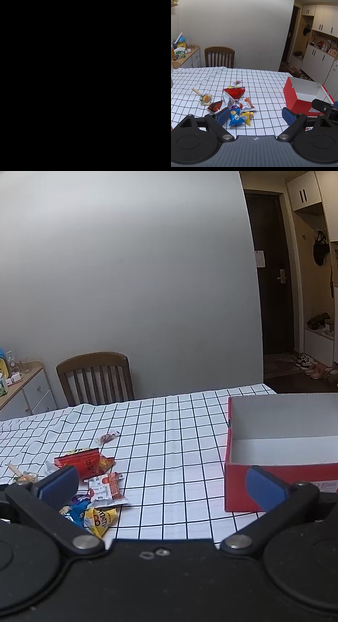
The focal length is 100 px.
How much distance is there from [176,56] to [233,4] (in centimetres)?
91.2

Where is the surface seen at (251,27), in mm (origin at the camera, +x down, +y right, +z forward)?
(-750, -48, 1125)

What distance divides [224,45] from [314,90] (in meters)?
1.184

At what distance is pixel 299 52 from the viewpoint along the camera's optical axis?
2.818 m

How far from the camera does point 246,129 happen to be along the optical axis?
1.144 ft

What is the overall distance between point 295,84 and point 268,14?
106.5cm

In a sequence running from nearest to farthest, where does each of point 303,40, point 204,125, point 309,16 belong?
point 204,125 < point 309,16 < point 303,40

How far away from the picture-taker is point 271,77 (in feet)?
2.357

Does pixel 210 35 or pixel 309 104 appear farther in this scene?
pixel 210 35

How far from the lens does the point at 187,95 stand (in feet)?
1.402

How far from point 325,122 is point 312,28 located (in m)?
2.804

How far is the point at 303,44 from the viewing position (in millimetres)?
2711

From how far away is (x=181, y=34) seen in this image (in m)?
0.845

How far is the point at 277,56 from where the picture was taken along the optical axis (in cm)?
145.3

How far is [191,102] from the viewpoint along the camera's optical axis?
1.304 feet

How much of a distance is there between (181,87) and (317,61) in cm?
252.4

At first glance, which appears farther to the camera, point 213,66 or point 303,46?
point 303,46

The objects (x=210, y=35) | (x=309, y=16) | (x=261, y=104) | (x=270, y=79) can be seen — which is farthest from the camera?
(x=309, y=16)

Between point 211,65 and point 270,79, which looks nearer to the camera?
point 270,79

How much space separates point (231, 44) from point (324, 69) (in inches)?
77.43

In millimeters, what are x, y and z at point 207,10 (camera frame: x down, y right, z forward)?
(-942, -612, 853)

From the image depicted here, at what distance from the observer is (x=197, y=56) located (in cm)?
108.1

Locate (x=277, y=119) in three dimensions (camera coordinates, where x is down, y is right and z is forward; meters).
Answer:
(0.162, 0.105, 0.408)
